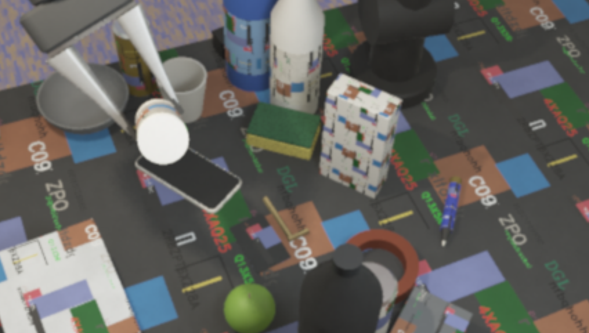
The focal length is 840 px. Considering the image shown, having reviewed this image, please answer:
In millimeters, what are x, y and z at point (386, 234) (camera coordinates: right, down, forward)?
(130, 96, 1173)

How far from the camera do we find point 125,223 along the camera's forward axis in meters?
1.200

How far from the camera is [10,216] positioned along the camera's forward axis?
1202mm

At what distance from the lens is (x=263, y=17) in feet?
4.037

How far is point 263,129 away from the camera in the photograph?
126.8 centimetres

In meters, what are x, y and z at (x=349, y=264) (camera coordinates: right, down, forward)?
(0.053, 0.095, 0.811)

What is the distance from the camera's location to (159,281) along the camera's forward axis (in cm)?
114.6

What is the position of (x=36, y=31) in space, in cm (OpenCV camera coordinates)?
(-25.8, -13.6, 86.8)

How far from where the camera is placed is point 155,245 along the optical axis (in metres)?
1.180

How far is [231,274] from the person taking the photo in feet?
3.791

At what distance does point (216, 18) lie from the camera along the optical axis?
2.491m

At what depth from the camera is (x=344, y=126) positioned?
1.149 metres

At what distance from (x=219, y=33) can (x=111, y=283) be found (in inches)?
20.06
